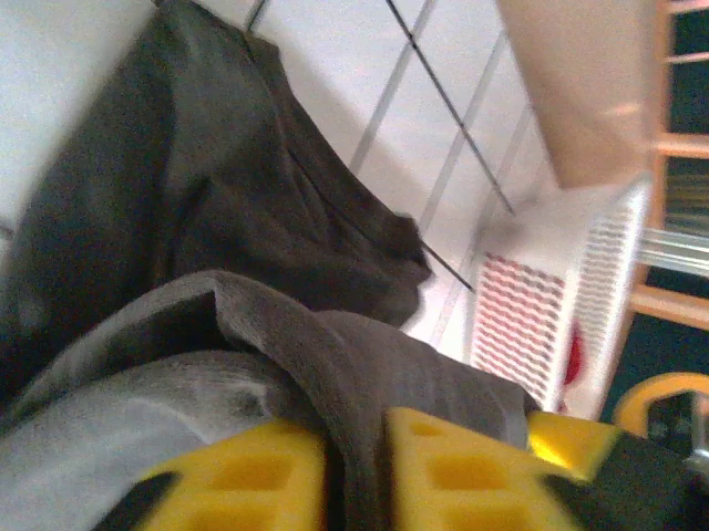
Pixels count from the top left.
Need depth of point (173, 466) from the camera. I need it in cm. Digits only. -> 6.6
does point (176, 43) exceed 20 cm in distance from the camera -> No
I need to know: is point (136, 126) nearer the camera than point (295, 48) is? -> Yes
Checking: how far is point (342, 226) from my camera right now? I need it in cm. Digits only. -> 26.5
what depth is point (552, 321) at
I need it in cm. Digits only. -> 36.5
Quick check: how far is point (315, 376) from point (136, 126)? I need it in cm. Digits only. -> 13.5
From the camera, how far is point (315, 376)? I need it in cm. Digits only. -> 7.3
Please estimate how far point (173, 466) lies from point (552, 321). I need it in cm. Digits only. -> 35.7
